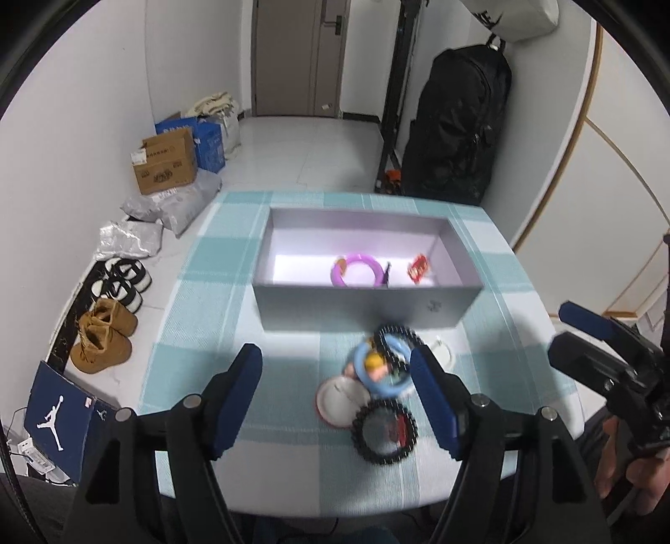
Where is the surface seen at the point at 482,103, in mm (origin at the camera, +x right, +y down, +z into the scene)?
(274, -337, 331)

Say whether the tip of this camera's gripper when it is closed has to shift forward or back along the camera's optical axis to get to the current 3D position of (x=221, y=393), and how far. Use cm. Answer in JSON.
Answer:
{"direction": "back", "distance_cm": 5.7}

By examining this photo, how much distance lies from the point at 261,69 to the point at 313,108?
0.664 m

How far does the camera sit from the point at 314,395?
183 mm

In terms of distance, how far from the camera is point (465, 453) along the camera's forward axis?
0.176 ft

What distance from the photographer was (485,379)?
0.196 metres

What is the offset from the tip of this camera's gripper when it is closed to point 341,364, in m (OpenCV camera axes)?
(0.006, 0.030, 0.072)

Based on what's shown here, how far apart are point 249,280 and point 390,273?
0.479 ft

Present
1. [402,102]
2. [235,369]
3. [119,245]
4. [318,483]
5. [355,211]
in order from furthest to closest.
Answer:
[402,102]
[119,245]
[355,211]
[318,483]
[235,369]

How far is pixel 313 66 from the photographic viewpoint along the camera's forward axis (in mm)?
1689

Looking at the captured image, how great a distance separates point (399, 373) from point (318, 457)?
0.285ft

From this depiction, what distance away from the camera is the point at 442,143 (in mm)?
436

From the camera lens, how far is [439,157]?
1.528ft

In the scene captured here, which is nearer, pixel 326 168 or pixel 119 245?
pixel 119 245

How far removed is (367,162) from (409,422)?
1.536 metres

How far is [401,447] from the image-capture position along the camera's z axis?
0.154 meters

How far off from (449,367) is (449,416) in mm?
153

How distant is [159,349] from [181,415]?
16.9 cm

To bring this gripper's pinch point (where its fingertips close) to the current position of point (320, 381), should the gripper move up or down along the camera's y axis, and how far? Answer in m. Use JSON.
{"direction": "down", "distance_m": 0.041}

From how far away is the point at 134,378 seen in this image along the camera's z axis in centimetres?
52.9

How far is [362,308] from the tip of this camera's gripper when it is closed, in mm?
69

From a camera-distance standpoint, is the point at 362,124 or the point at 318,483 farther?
the point at 362,124

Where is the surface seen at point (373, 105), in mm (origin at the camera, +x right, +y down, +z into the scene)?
(365, -1688, 1982)

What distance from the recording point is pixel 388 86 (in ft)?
5.525

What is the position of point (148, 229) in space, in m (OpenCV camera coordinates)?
(-0.733, -0.217, 0.807)

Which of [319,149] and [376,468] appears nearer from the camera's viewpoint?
[376,468]

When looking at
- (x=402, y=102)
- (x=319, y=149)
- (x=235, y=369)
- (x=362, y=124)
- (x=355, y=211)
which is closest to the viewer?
(x=235, y=369)
